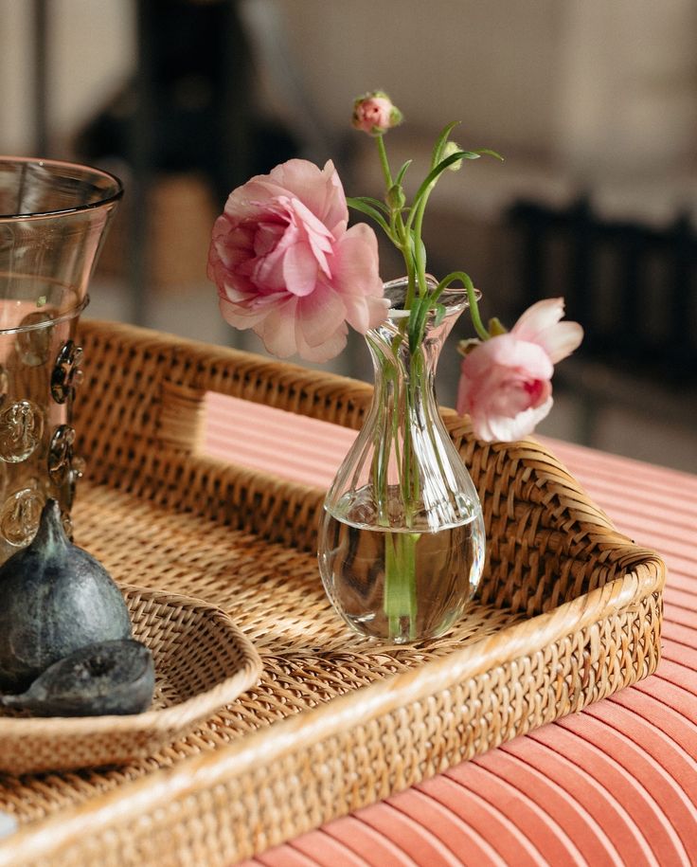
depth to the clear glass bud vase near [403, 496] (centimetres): 73.2
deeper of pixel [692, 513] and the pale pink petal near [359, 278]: pixel [692, 513]
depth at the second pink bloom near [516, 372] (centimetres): 65.1
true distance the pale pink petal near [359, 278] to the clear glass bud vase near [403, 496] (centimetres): 10.3
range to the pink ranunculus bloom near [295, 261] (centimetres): 66.4
